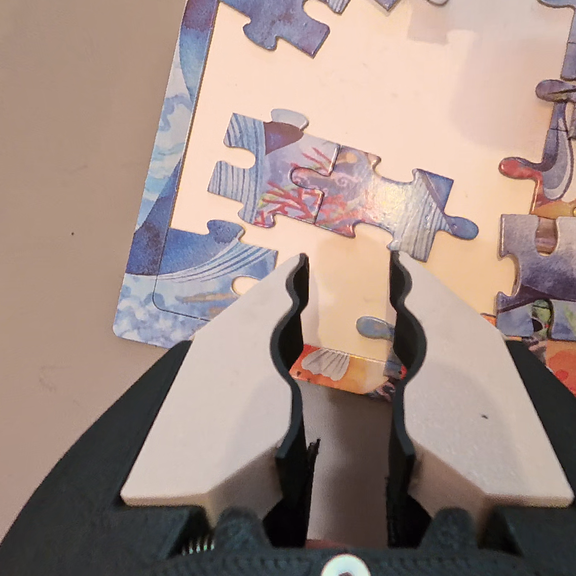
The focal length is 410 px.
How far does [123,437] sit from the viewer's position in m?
0.08

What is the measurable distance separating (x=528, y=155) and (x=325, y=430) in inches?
5.32

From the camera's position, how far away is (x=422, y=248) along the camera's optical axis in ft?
0.51

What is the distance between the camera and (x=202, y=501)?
0.209 feet

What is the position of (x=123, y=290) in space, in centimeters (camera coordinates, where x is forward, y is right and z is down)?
(18.3, -6.6, 0.2)

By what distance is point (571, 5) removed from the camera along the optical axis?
147mm

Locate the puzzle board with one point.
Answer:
(389,66)

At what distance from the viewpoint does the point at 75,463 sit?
0.07m

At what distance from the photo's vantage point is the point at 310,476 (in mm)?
161

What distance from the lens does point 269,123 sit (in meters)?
0.17

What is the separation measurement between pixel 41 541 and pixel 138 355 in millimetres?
122

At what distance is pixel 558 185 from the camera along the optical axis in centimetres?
14.6

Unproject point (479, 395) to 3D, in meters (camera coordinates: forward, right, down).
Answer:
(0.074, 0.038, 0.021)
